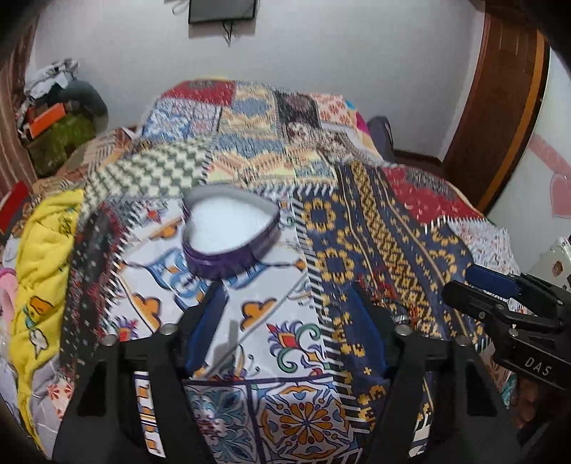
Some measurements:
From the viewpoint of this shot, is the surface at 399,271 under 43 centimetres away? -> yes
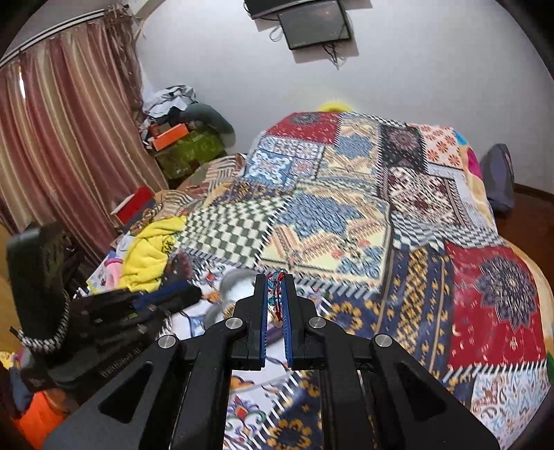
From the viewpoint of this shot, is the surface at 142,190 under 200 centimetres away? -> yes
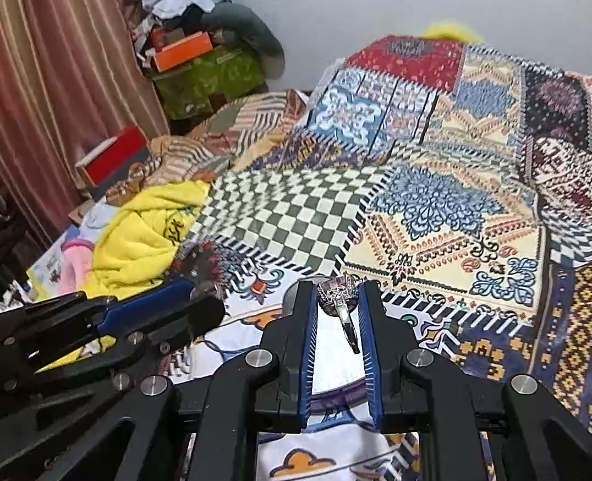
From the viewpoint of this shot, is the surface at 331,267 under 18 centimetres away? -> no
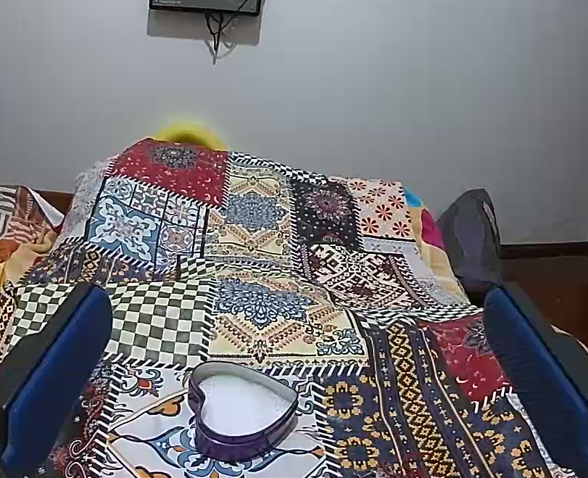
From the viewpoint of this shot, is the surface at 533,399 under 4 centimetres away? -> no
